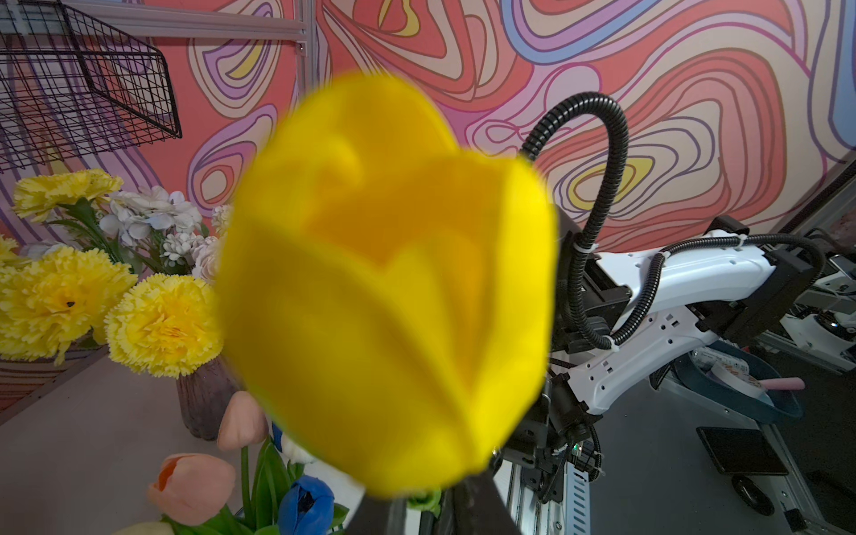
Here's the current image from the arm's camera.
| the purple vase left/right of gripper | Left |
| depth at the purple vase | 16 inches |
